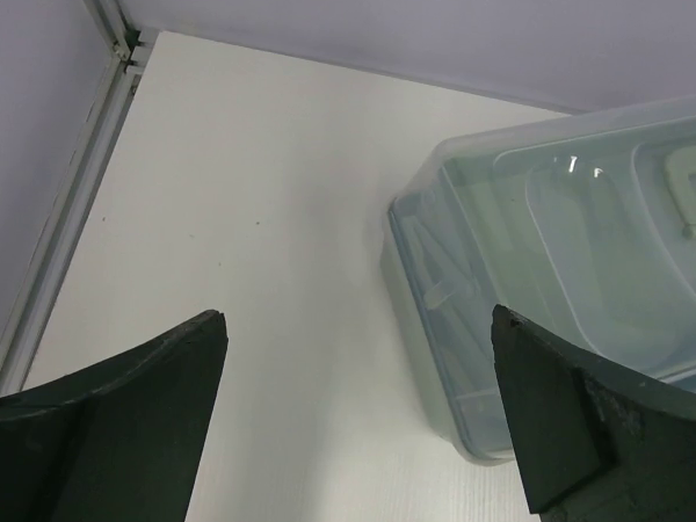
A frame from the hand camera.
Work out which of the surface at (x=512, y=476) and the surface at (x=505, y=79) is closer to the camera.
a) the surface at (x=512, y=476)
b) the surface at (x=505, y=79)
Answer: a)
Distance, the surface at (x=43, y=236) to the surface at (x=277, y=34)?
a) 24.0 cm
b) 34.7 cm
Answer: b)
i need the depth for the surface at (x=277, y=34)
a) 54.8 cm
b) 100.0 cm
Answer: a)
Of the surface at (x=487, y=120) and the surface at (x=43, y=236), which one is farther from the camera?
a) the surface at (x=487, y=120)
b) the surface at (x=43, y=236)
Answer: a)
